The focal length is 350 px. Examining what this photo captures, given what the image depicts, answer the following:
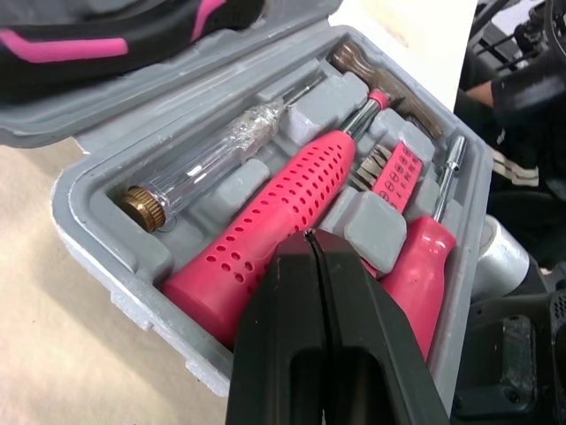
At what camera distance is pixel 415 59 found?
29.6cm

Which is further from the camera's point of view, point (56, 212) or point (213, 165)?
point (213, 165)

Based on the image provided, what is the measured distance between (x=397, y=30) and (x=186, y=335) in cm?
32.4

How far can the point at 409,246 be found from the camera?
12.6 cm

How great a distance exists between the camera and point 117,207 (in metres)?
0.092

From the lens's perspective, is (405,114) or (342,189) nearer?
(342,189)

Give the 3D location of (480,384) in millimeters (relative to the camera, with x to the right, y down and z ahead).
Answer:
(106, 91, 181)

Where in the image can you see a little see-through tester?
(208,164)

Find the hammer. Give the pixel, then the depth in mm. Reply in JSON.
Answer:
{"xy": [293, 199], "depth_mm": 113}

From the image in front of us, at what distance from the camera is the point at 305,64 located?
177 mm

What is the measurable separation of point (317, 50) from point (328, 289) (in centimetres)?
15.3

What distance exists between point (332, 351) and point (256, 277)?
0.037 m

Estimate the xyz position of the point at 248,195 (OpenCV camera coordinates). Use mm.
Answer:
(-11, -6, 117)

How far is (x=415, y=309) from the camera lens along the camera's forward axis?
0.104 meters

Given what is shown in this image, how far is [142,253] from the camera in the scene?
0.288 feet

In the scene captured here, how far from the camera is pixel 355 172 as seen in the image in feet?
0.485

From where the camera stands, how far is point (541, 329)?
18.8 centimetres

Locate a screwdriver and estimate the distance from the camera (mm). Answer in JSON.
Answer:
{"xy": [416, 266], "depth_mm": 117}

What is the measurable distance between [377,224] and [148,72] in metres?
0.100

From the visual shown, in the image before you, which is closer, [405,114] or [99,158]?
[99,158]
